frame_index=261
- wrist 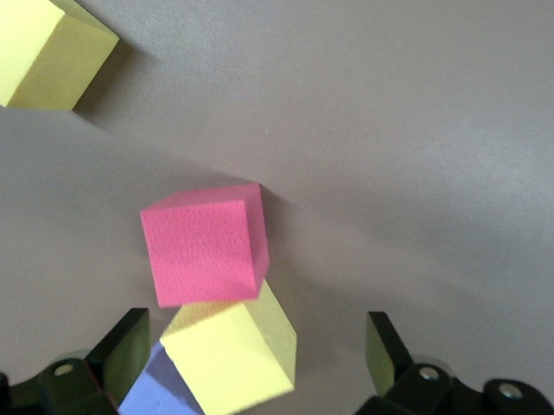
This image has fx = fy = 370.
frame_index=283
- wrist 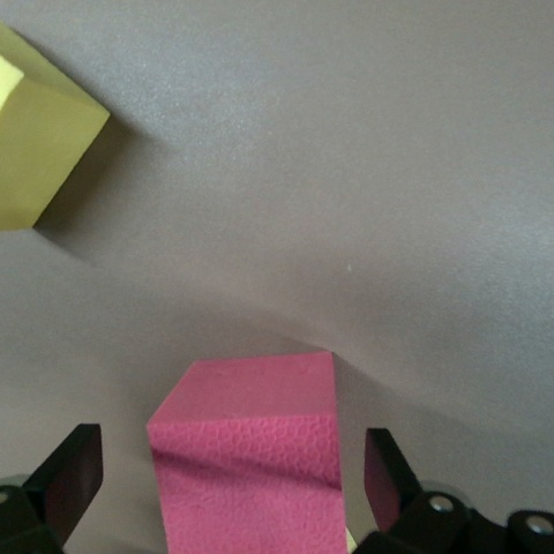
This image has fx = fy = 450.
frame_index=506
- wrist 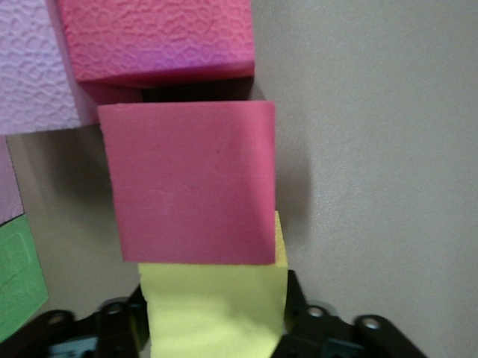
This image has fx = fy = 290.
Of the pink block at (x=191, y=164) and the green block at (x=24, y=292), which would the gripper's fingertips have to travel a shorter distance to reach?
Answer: pink block
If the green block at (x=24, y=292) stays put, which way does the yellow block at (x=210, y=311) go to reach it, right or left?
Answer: left
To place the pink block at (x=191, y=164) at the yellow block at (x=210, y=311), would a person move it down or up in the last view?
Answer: down
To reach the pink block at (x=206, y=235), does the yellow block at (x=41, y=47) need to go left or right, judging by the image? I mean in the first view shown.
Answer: right
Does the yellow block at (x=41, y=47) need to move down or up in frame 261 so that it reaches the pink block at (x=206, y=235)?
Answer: down
